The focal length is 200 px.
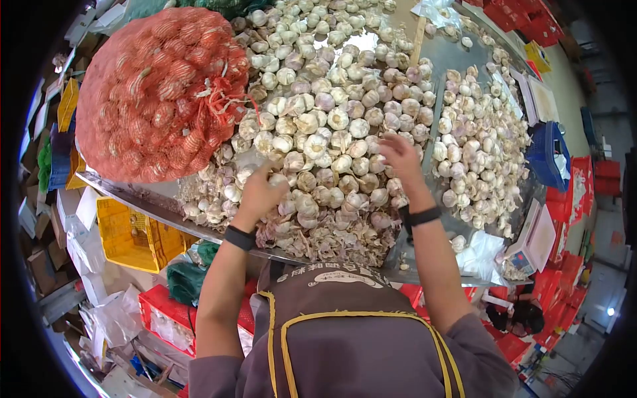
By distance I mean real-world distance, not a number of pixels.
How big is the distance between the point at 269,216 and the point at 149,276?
202.8cm

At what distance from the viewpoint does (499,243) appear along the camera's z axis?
2.096ft

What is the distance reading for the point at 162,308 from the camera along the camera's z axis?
1.253 metres

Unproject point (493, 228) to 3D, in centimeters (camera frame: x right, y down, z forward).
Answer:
(71.7, 12.6, 67.6)

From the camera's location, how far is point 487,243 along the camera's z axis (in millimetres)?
620

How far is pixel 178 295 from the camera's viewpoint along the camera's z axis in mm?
1246

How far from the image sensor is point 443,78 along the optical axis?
1.786 ft

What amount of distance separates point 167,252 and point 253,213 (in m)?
0.917

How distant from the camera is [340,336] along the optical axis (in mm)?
181

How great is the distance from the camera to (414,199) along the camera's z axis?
37.1 cm

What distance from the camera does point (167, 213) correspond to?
1.560 ft

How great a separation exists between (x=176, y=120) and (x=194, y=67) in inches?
4.26

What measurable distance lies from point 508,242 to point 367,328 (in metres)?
0.915

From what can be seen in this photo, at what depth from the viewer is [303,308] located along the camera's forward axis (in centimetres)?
21.8

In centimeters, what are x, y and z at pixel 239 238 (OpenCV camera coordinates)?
(-16.1, 6.8, 33.3)

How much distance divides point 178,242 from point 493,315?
291.0cm

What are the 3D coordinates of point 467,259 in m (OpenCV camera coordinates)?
(0.509, 0.219, 0.611)

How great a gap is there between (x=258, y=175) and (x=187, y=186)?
0.969ft
